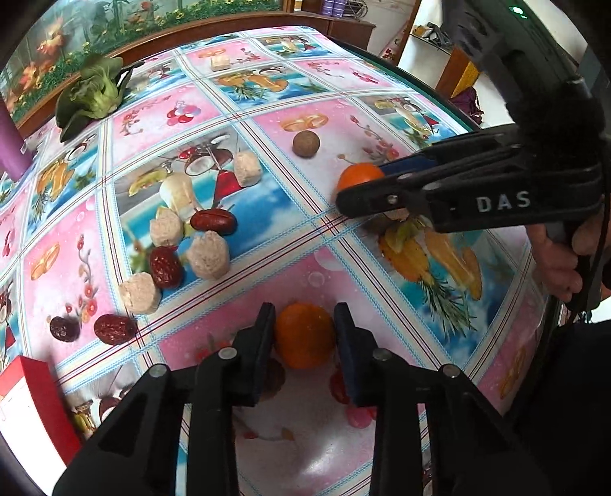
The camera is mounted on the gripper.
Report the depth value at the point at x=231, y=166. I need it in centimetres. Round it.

Roughly 17 centimetres from the viewpoint.

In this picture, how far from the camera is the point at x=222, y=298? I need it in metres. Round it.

Estimated at 0.13 metres.

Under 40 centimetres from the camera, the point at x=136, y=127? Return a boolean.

True

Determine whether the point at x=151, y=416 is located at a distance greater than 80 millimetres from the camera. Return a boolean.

False

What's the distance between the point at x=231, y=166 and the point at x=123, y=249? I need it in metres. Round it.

Estimated: 0.11 metres.

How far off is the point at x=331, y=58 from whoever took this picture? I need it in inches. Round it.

Depth: 13 inches.

